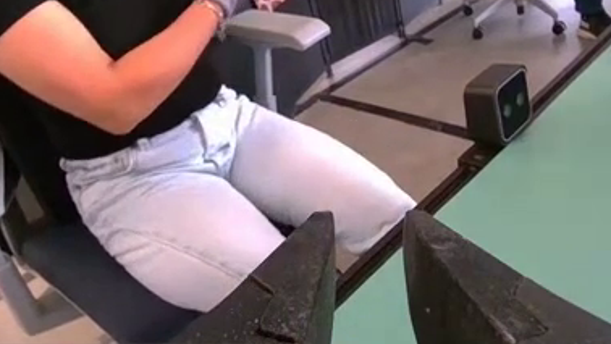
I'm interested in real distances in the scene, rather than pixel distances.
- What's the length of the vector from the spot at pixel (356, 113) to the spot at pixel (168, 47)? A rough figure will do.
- 1.6 m.
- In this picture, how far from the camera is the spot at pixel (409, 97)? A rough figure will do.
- 2.1 m.
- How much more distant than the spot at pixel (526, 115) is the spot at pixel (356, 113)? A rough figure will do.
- 1.8 m.
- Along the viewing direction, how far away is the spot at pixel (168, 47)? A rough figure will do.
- 0.6 m.
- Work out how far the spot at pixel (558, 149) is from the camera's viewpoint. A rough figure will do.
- 0.4 m.
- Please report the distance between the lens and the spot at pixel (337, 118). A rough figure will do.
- 2.2 m.
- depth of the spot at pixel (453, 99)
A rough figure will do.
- 2.0 m.
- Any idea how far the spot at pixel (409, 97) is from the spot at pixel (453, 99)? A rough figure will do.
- 0.2 m.
